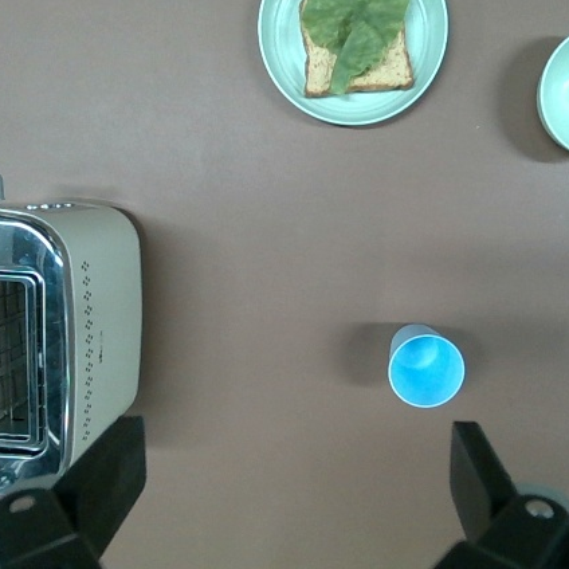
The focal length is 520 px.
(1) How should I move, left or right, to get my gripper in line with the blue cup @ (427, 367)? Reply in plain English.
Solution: Right, that's it.
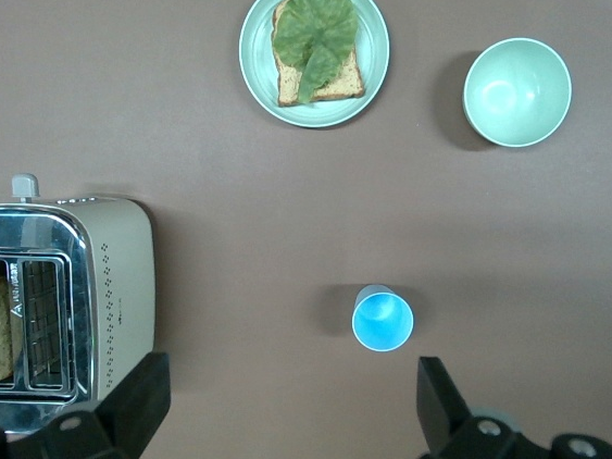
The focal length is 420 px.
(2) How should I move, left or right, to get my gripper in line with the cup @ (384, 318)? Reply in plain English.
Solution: Right, that's it.
